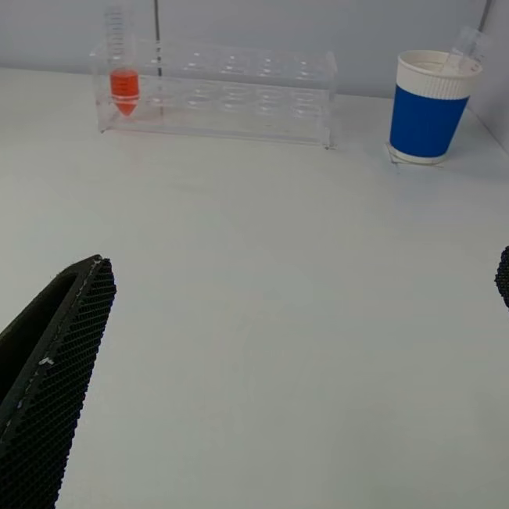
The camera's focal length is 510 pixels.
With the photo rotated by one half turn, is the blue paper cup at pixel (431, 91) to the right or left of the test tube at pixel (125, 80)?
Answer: Left
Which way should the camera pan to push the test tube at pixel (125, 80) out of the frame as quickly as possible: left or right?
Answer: Right
